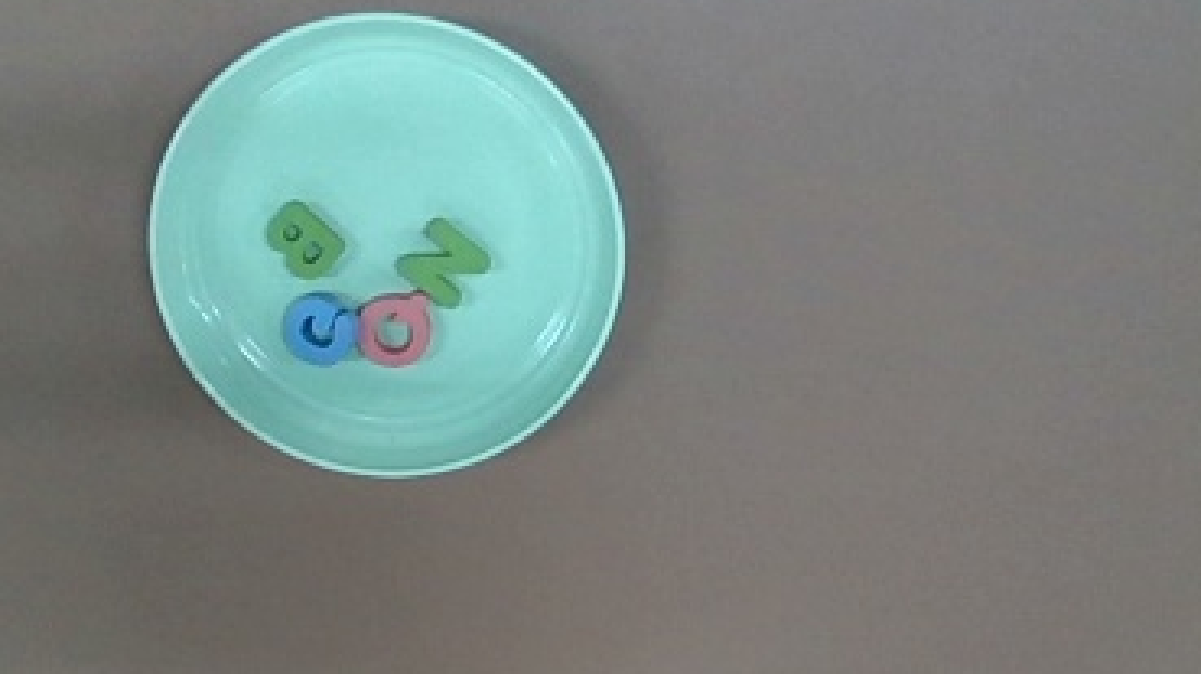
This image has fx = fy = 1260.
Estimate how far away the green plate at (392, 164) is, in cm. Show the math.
Actual size ≈ 19.8 cm
Edge pixels: (151, 245), (623, 245)
Size in the image = 623 - 151 = 472 px
Distance from the camera = focal length × actual size / size in the image = 1260 × 19.8 / 472 = 52.9 cm
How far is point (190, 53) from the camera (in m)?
0.524
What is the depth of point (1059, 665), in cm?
62.2
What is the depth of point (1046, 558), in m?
0.604
